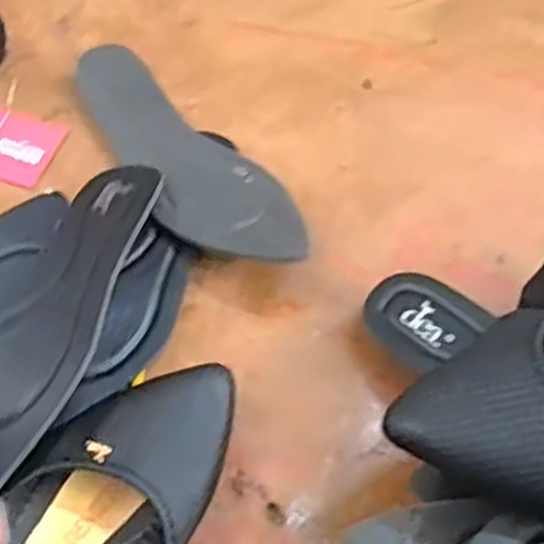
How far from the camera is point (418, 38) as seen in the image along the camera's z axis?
62.3 cm

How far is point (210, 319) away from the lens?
0.49 metres

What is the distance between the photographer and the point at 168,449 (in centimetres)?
41.4

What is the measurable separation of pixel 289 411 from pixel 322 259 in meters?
0.10

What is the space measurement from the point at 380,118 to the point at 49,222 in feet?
0.81

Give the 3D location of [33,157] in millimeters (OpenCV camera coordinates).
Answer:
(-169, -81, 544)

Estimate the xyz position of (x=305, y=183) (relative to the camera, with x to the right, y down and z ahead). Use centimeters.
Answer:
(2.3, -6.1, 54.0)

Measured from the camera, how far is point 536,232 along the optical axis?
0.53 metres

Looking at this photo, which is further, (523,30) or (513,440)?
(523,30)

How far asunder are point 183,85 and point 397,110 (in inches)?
6.22

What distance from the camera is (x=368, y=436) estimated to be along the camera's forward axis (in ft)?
1.50

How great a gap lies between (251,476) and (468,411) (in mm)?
132

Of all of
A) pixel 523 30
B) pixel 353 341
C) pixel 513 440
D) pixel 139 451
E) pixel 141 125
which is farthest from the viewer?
pixel 523 30

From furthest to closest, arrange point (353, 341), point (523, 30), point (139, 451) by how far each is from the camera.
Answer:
point (523, 30) → point (353, 341) → point (139, 451)

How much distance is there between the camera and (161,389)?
1.407 ft

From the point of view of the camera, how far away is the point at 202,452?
1.372 ft

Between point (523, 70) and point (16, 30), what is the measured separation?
397 millimetres

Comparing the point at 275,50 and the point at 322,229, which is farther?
the point at 275,50

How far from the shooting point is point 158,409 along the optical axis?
423 millimetres

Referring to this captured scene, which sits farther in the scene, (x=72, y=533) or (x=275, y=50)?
(x=275, y=50)

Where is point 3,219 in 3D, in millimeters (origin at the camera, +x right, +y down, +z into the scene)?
(-175, -34, 502)

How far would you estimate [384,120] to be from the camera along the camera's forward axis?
565mm

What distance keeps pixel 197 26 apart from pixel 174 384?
12.10 inches
